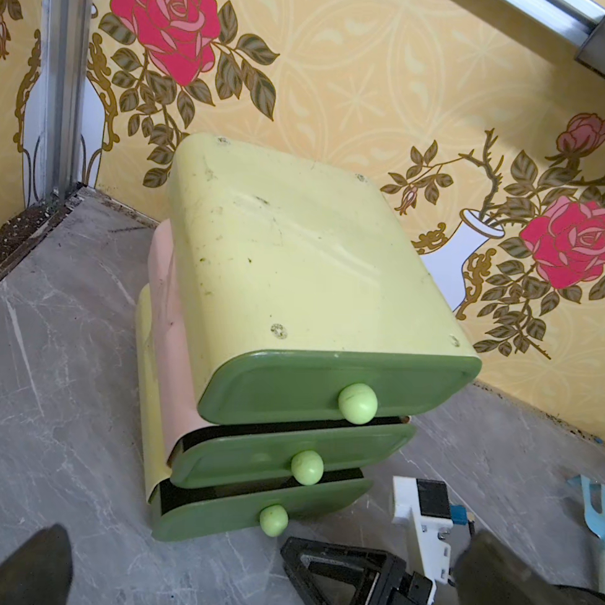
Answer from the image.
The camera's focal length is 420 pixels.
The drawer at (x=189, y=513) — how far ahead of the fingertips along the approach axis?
6 in.
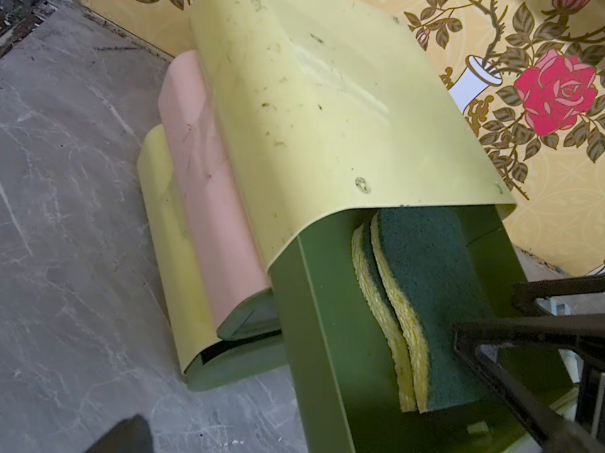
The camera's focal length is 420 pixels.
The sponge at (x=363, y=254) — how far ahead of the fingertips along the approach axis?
7 in.
